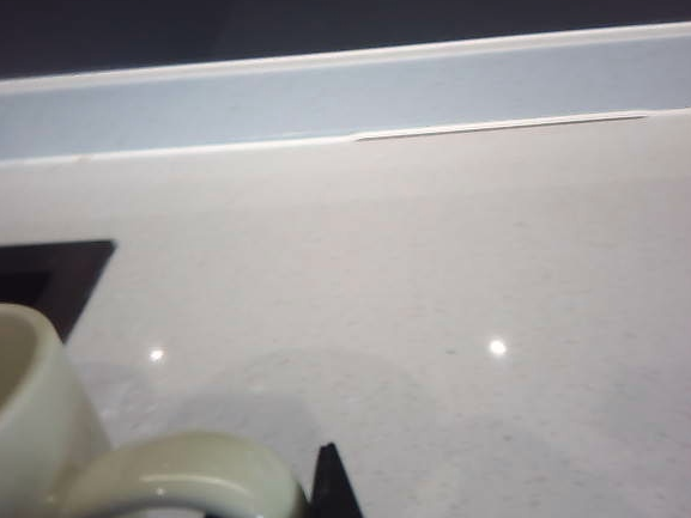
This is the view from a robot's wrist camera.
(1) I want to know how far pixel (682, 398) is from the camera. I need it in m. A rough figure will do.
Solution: 0.20 m
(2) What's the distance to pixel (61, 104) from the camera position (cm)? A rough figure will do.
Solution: 37 cm
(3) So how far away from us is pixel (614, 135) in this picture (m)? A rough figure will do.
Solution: 0.35 m
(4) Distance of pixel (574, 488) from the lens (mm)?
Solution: 181 mm
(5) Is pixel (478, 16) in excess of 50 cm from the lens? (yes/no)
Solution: No
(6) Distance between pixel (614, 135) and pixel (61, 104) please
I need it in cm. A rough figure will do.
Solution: 37 cm
